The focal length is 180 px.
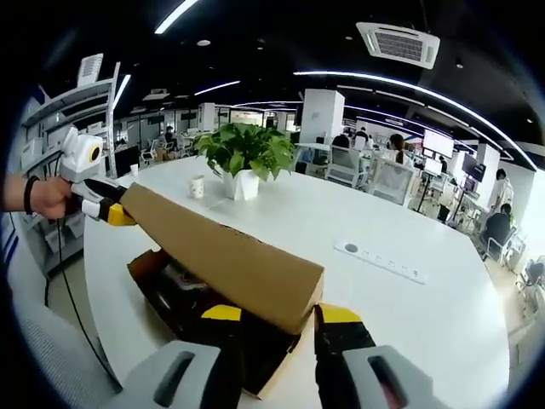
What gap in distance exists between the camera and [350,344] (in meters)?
0.057

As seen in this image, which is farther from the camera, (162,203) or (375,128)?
(375,128)

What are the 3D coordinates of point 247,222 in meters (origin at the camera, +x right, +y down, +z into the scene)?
(-0.101, 0.008, 0.547)

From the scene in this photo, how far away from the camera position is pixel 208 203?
645mm

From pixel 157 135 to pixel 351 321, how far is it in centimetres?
688.6

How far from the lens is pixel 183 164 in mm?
1252

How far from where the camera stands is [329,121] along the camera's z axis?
4.463 meters

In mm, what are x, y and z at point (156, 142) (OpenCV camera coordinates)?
(-3506, -2196, 3840)

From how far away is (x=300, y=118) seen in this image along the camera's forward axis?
5.272 m

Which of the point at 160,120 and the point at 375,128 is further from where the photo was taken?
the point at 375,128

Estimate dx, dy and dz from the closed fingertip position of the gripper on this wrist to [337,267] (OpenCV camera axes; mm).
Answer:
(126, 59, 274)

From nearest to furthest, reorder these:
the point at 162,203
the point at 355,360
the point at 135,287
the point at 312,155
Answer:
the point at 355,360 → the point at 162,203 → the point at 135,287 → the point at 312,155

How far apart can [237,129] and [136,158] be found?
2.250 m

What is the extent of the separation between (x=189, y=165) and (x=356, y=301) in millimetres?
1350

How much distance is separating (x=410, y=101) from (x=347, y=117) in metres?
2.743

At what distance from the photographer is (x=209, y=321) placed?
7.4cm

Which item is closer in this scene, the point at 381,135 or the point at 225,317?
the point at 225,317

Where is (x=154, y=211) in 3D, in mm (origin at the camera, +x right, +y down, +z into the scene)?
(-131, -9, 154)

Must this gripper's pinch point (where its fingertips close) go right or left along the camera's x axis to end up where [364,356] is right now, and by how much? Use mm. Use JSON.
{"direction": "right", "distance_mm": 20}

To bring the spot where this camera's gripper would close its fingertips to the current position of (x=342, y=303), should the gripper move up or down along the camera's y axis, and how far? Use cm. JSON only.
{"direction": "down", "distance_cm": 10.8}

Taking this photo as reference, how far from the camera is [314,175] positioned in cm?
407.1

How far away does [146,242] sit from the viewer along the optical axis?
1.321ft

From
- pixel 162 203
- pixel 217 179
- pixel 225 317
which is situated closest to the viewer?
pixel 225 317

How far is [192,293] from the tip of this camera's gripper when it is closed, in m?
0.195

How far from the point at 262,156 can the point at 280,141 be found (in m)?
0.088

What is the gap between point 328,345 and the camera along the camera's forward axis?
5.9 cm

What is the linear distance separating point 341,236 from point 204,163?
3.878ft
